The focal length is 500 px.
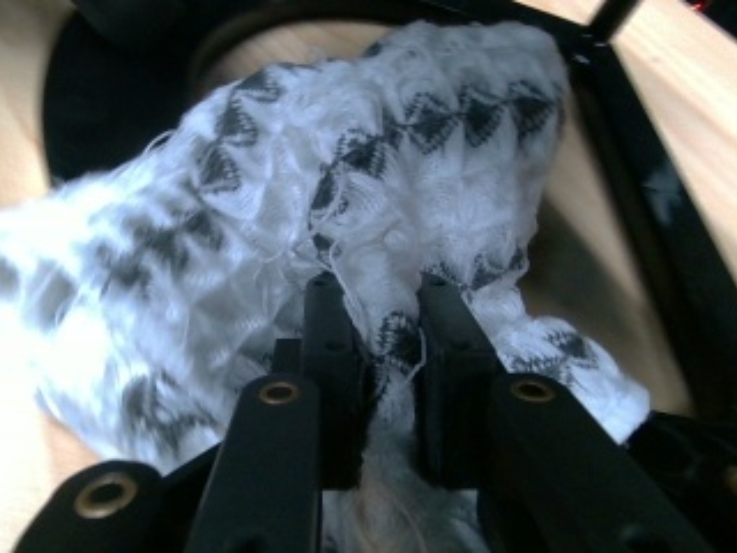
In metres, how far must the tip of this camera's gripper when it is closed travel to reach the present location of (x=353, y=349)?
0.040

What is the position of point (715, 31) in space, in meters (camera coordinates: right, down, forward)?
(0.258, -0.183, 0.391)

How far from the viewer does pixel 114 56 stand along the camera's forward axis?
157 mm

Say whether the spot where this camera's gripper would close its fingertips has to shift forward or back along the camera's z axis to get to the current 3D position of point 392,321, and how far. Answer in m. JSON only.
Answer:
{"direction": "back", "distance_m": 0.030}

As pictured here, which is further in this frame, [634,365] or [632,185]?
[632,185]

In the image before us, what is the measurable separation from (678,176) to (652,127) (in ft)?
0.104

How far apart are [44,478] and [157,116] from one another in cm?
10.7

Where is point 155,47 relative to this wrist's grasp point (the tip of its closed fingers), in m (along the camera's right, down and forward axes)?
(-0.073, -0.085, 0.052)

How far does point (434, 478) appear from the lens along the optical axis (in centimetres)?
7.7

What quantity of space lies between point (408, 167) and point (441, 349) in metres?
0.039

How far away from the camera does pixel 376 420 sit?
8.0 centimetres

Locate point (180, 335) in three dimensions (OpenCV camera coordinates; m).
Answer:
(-0.030, 0.009, 0.078)

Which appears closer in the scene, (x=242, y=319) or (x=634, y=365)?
(x=242, y=319)

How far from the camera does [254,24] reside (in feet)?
0.661

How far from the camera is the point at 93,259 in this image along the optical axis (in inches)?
3.09

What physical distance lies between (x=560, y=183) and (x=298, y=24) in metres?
0.131

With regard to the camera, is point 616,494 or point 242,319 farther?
point 242,319

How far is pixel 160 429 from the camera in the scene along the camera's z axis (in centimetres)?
7.4

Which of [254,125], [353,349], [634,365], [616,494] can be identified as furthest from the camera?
[634,365]

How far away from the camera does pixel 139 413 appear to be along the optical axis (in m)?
0.073

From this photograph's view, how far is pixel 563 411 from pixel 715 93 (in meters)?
0.340

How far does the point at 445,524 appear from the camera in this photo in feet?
0.252

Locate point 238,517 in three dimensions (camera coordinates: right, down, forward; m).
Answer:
(-0.012, 0.023, 0.047)

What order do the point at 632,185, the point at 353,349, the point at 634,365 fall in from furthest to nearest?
the point at 632,185
the point at 634,365
the point at 353,349

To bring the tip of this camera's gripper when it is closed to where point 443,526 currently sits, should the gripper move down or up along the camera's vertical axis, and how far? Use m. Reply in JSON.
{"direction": "down", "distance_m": 0.031}

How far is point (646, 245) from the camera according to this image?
19.6cm

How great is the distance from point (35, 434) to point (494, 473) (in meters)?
0.088
